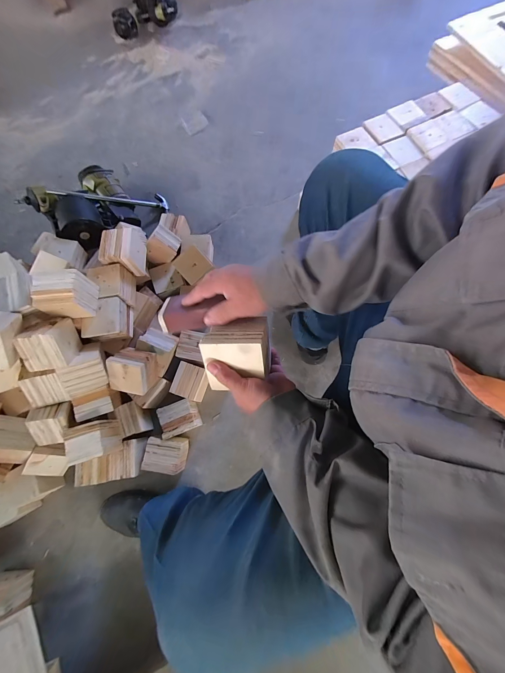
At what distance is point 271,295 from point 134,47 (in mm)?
1711

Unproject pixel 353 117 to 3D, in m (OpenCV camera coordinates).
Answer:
(0.427, -0.928, 1.149)

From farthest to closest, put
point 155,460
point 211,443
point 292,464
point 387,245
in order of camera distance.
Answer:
point 211,443, point 155,460, point 292,464, point 387,245

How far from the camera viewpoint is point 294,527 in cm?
31.1

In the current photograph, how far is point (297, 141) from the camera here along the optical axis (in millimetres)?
1099

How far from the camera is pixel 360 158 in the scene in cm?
48.5

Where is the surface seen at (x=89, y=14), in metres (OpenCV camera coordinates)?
(-0.819, -1.615, 1.361)

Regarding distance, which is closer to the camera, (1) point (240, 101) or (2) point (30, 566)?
(2) point (30, 566)

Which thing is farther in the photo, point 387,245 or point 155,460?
point 155,460

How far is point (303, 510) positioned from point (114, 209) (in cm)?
104.6

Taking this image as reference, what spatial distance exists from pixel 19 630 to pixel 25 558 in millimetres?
199

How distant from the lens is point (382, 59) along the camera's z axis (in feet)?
4.036

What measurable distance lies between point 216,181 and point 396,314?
101.9 cm

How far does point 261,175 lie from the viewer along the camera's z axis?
3.504 ft

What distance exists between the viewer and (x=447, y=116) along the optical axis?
0.816 m

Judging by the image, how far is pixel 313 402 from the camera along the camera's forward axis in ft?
1.284

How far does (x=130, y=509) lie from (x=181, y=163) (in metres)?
1.190

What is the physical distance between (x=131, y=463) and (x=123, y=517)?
150 mm

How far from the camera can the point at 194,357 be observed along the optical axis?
2.594 feet

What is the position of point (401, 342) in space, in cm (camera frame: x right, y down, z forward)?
(13.1, 0.6, 23.9)

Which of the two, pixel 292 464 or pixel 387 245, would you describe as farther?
pixel 292 464

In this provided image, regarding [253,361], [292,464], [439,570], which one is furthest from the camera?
[253,361]

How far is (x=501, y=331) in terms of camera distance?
189mm
